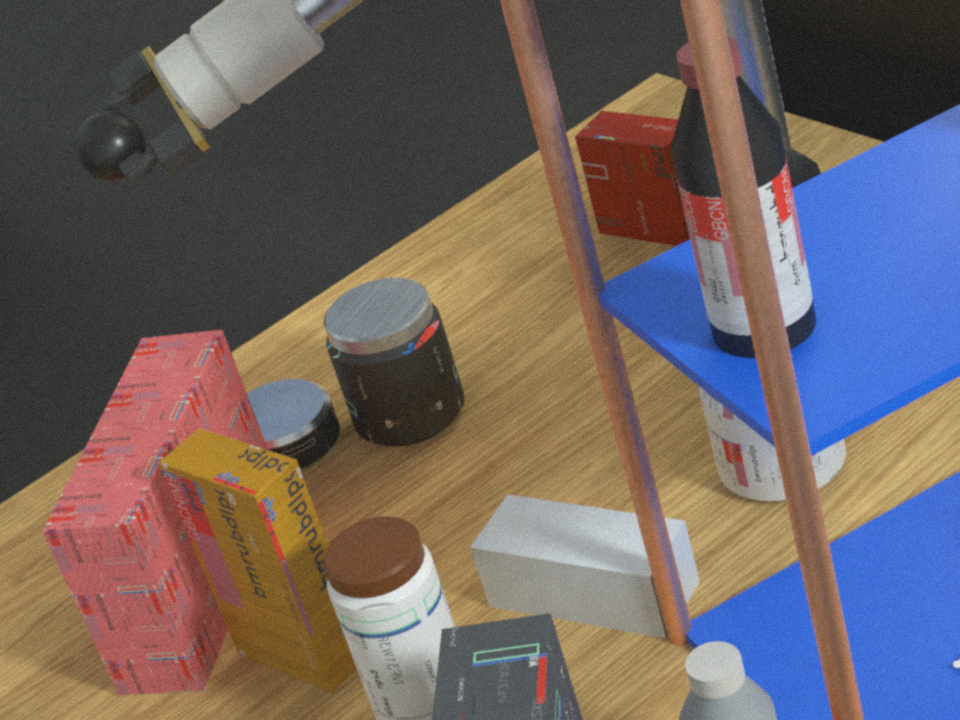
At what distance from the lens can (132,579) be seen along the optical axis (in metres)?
1.37

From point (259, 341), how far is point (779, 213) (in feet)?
2.52

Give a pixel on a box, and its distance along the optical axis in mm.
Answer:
(139,520), 1352 mm

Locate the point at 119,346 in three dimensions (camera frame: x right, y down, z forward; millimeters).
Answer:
(-512, -19, 3038)

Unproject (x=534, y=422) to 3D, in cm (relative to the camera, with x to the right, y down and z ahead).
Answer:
(4.0, 4.6, 157.7)

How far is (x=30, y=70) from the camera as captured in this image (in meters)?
3.91

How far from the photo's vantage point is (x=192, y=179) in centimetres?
340.2

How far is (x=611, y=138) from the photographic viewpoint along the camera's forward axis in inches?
66.81

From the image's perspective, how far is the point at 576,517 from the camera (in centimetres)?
139.1

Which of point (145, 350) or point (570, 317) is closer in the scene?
point (145, 350)

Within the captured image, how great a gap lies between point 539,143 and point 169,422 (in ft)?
1.31

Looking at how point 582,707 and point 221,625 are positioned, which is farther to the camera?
point 221,625

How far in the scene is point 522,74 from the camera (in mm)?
1122

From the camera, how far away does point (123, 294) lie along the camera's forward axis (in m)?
3.16

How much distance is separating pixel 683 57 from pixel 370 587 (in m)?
0.38

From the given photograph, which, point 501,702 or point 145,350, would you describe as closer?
point 501,702

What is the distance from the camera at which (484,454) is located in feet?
5.12

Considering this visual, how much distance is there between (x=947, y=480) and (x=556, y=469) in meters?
0.28
